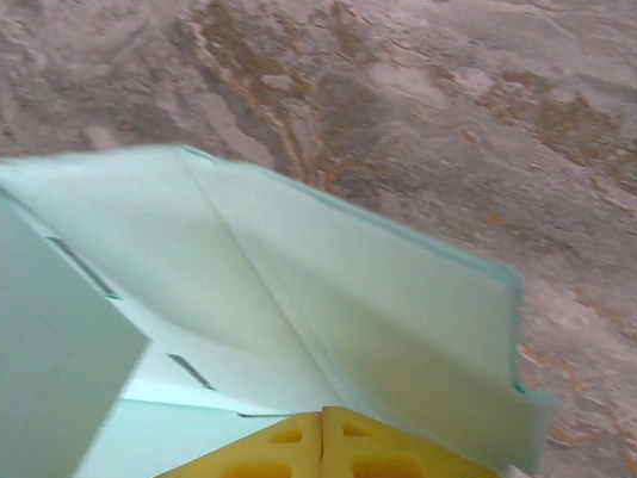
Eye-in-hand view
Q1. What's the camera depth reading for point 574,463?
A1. 0.181 m

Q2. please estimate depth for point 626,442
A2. 0.179 m

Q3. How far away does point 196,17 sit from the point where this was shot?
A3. 0.253 m

